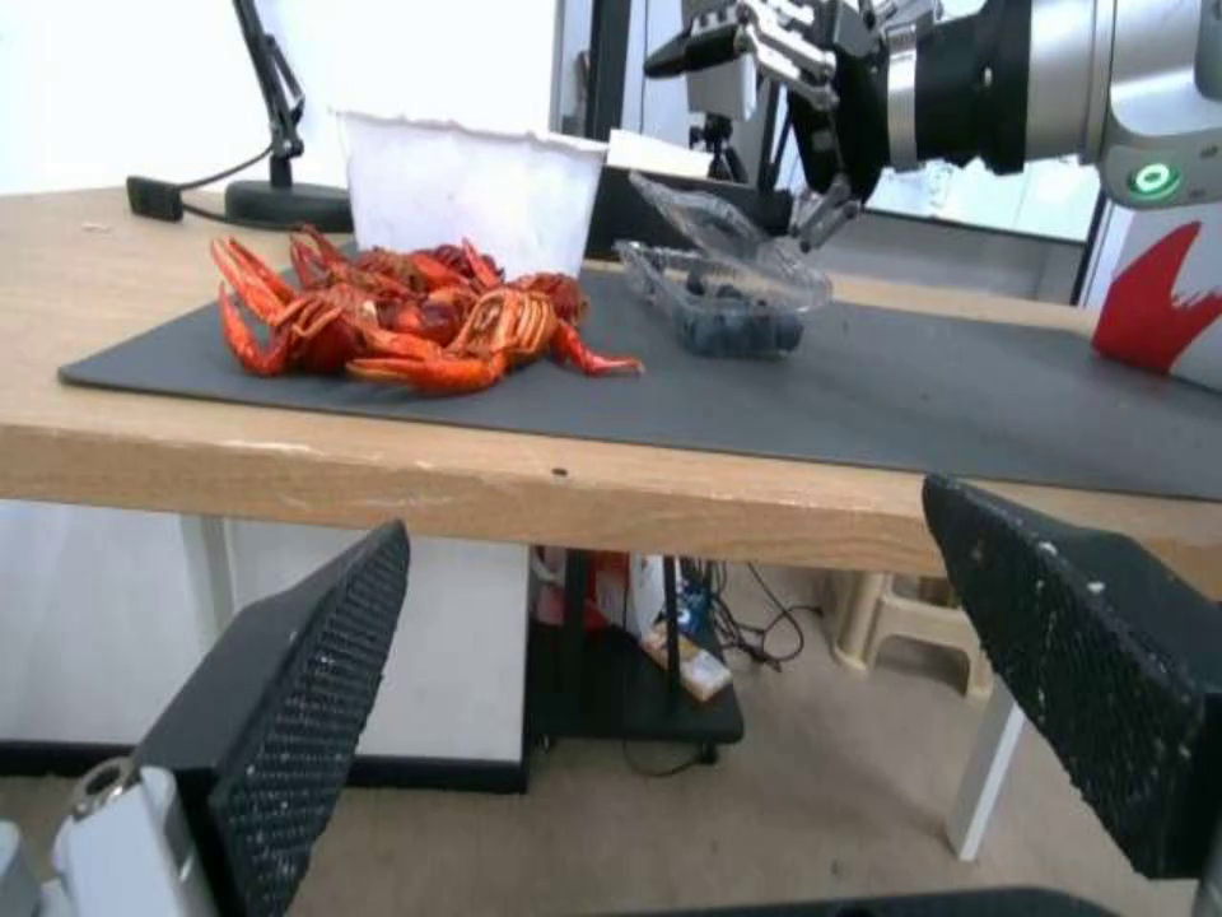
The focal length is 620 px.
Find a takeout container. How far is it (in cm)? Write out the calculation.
Location: (430, 182)
Opposite edges: (349, 182), (591, 212)
Size in pixels = √((591 − 349)² + (212 − 182)²) = 244 px
True size ≈ 18.7 cm
Depth = focal length × true size / size in pixels = 620 × 18.7 / 244 = 47.5 cm
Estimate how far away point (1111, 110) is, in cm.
26.9
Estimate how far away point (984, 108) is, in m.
0.295
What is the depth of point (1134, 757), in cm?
7.2
